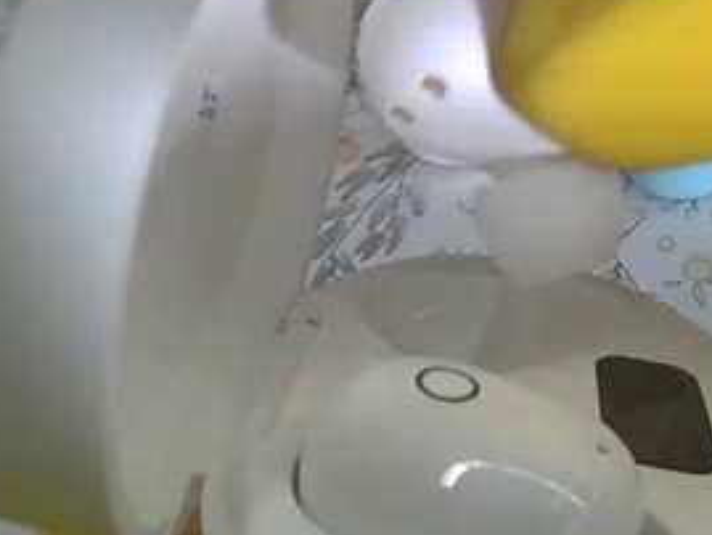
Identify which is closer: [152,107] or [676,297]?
[152,107]

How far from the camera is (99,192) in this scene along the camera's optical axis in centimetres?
4.6

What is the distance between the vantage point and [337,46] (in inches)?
3.69

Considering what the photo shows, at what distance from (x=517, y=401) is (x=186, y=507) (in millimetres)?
21

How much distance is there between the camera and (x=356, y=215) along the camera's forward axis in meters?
0.34

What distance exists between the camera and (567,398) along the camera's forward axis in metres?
0.08

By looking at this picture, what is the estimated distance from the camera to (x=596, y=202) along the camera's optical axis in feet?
0.26

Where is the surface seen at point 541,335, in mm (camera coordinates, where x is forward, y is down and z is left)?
(85, 5, -15)

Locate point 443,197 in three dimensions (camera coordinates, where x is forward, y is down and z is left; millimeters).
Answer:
(335, -23, -29)

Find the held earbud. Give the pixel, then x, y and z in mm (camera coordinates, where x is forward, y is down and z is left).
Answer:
(438,64), at (74, -15, -6)

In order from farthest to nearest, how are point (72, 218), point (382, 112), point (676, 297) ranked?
1. point (676, 297)
2. point (382, 112)
3. point (72, 218)

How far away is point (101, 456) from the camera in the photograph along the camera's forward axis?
5.3cm

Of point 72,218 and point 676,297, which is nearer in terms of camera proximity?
point 72,218

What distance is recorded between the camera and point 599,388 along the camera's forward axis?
7.8cm

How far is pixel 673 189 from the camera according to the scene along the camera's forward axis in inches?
12.30

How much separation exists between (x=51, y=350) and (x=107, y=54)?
1.3 centimetres
